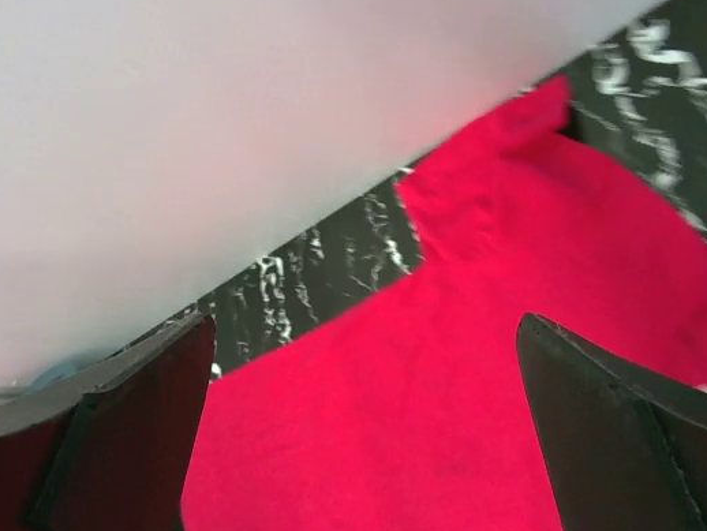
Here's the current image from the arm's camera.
Question: Estimate depth: point <508, 128>. No need to be exact.
Answer: 49 cm

Question: what is distance of point <416, 231> to the camera
No need to be exact.
Answer: 54 cm

Question: Tell me how far into the scene point <481, 352> sits, measured from the camera. No need to be exact.
Answer: 48 cm

Question: Find the real distance, not the image one, between point <3, 389> and point <89, 262>. No need to be exact.
Answer: 46 cm

Question: How far away from the viewer does point <89, 262> sit? No need to be exact.
Answer: 59 cm

Question: Which has the lower depth value, point <419, 284> or point <138, 494>?
Answer: Point <138, 494>

Question: How far apart are point <508, 128> and point <416, 231> in real space, point to point? No need to be exact.
Answer: 13 cm

Question: Need depth of point <3, 389> from the camera. No need to be exact.
Answer: 89 cm

